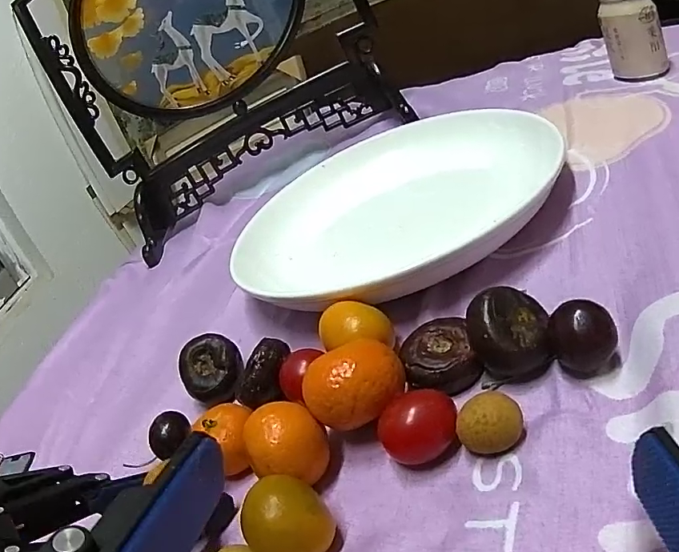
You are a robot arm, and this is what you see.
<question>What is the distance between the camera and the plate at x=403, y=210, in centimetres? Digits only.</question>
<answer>37.8</answer>
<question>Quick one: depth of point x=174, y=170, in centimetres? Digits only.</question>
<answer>64.6</answer>
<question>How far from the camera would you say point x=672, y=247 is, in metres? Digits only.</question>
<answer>0.209</answer>
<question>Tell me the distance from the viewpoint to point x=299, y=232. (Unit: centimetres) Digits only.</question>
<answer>42.2</answer>
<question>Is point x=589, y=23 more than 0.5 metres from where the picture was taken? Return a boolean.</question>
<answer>True</answer>
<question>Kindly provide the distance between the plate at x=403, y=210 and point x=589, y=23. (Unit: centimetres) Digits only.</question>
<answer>97.1</answer>
